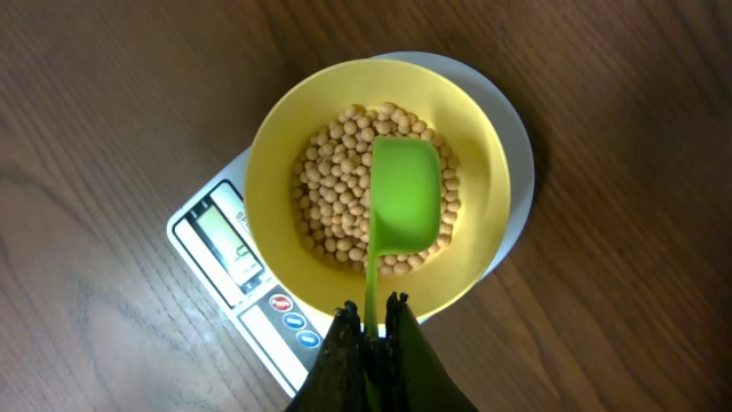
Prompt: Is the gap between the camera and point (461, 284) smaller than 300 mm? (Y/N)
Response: Y

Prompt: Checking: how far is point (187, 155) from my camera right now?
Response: 257 mm

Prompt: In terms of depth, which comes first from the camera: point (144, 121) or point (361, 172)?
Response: point (361, 172)

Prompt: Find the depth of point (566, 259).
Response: 240 mm

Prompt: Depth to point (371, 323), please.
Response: 81 mm

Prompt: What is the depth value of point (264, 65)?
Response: 251 mm

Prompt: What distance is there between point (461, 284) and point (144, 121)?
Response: 237 mm

